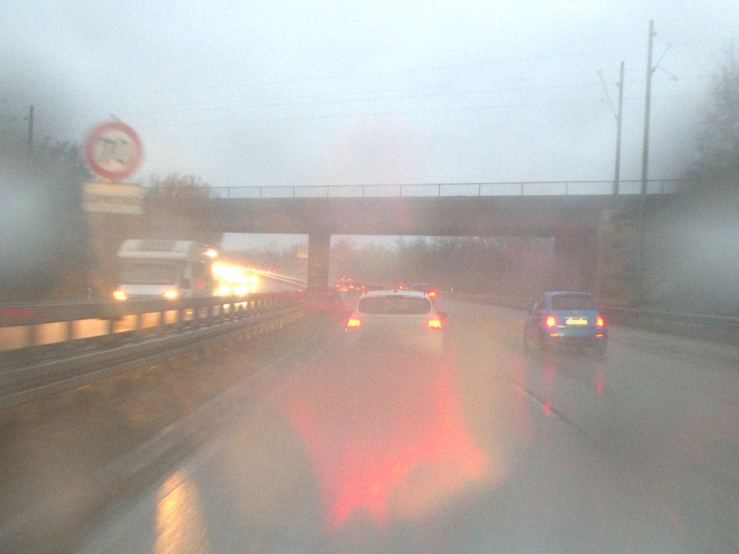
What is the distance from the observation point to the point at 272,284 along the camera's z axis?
12655 millimetres

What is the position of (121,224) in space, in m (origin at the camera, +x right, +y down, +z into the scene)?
(-3.20, -0.65, 12.38)

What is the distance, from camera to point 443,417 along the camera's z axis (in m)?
14.4

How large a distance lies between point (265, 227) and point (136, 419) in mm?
3539

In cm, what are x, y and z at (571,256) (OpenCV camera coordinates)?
(465, -46, 2109)

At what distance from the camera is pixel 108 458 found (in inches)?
311

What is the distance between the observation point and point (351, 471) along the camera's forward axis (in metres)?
14.4

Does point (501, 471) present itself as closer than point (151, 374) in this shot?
Yes

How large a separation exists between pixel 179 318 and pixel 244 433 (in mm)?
1696

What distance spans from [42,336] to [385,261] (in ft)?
19.9

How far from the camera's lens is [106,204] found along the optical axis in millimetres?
12272

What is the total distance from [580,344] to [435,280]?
7.59 meters

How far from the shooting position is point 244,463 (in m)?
12.3

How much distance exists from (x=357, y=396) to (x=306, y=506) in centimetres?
762

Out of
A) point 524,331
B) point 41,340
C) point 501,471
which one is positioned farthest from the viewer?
point 524,331

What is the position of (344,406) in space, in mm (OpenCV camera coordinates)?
(-388, 1914, 14451)

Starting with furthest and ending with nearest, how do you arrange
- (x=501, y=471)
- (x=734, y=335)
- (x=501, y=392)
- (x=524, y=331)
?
1. (x=734, y=335)
2. (x=524, y=331)
3. (x=501, y=392)
4. (x=501, y=471)

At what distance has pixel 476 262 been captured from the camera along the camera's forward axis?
14.7 meters

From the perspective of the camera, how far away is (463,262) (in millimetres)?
14663

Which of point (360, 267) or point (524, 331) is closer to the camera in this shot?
point (360, 267)

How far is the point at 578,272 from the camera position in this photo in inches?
829

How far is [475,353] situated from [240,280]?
156 inches

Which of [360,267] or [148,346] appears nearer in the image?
[148,346]
